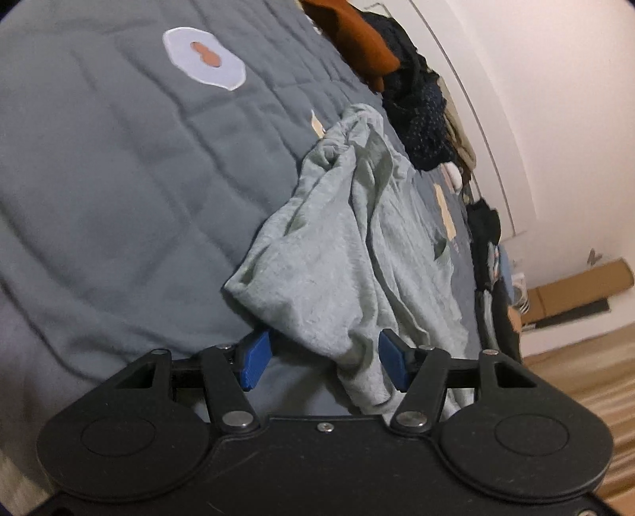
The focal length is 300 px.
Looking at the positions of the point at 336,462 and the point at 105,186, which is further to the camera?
the point at 105,186

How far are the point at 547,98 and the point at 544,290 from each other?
1382 millimetres

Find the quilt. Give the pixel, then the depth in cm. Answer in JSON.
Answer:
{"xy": [99, 179], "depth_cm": 8.7}

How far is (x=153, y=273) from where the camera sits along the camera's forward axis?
101 mm

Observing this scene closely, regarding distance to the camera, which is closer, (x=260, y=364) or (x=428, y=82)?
(x=260, y=364)

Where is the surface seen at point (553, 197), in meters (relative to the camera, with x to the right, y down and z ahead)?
(1.556, -0.441, 1.557)

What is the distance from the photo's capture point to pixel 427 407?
64 mm

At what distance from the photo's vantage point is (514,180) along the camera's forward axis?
5.166 ft

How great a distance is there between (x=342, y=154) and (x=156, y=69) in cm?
15.0

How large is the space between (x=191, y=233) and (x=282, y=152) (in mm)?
104

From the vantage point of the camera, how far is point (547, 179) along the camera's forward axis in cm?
150.8

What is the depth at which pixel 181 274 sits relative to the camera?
112mm

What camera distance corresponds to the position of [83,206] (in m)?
0.080

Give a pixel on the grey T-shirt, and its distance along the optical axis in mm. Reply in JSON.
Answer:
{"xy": [357, 258], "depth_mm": 197}

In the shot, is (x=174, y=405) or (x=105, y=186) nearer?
(x=174, y=405)

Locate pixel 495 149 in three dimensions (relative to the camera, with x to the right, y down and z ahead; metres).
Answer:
(1.034, -0.685, 1.511)

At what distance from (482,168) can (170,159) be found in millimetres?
1882

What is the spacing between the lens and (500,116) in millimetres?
1392

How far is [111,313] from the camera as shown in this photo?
0.083m
